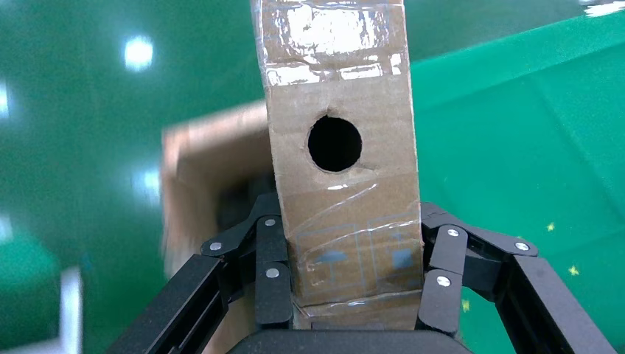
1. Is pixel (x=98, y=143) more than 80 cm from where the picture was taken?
no
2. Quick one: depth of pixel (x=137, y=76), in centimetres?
around 47 cm
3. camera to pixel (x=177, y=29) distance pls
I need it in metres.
around 0.48 m
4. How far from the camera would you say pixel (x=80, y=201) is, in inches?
around 17 in
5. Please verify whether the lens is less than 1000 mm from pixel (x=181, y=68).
yes
